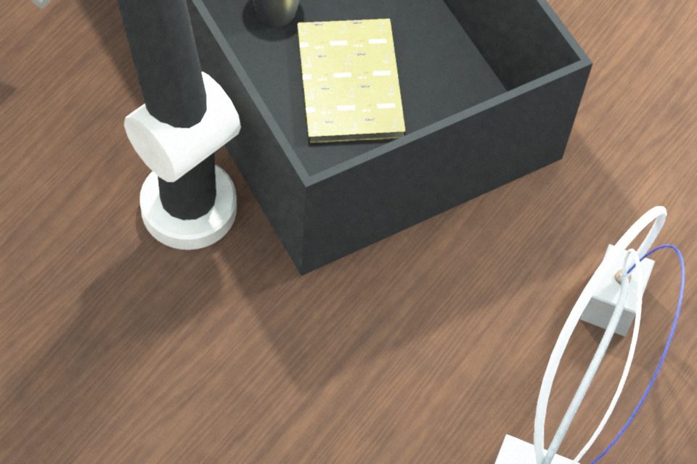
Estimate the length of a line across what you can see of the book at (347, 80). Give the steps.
Actual size ≈ 13.2 cm
Endpoints: (302, 85), (397, 76)
Size in the image = √((397 − 302)² + (85 − 76)²) = 95 px
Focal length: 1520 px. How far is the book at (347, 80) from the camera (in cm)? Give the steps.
Distance from the camera = focal length × actual size / size in the image = 1520 × 13.2 / 95 = 211.2 cm
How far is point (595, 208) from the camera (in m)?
2.03
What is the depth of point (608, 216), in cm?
202.7
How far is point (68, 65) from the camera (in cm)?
210.4
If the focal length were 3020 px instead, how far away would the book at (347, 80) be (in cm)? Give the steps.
Distance from the camera = focal length × actual size / size in the image = 3020 × 13.2 / 95 = 419.6 cm
